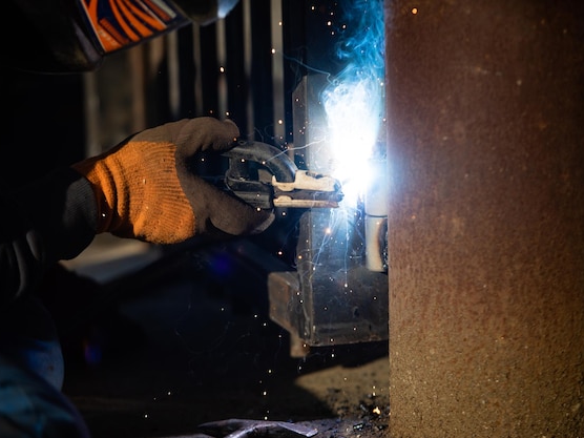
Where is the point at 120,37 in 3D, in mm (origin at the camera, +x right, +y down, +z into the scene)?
(-432, -457, 1891)

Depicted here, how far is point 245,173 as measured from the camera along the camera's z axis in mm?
2149

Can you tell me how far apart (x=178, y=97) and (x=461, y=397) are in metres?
2.53

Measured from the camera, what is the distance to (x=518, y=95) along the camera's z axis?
1459mm

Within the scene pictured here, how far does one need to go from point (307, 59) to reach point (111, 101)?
3668 millimetres

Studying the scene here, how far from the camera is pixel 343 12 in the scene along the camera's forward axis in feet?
7.24

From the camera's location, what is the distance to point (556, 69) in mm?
1456

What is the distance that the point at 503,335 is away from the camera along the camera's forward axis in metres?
1.53

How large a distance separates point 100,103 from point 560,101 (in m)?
4.62

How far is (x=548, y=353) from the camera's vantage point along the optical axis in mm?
1522

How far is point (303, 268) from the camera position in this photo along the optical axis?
2340mm

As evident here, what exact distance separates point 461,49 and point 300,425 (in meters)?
1.08

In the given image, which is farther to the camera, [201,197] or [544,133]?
[201,197]

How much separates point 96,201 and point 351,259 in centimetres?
77

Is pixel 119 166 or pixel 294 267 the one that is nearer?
pixel 119 166

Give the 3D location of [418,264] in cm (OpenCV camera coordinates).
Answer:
(27, 10, 159)

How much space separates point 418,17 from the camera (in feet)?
5.01

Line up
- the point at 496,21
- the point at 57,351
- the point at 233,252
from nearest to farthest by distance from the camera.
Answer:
the point at 496,21 < the point at 57,351 < the point at 233,252

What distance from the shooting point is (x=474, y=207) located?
4.95 ft

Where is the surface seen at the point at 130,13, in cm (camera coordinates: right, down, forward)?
(-39, -50, 183)

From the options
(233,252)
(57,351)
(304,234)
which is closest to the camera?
(57,351)

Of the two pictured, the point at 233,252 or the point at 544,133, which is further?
the point at 233,252

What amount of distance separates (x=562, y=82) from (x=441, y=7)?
28 cm
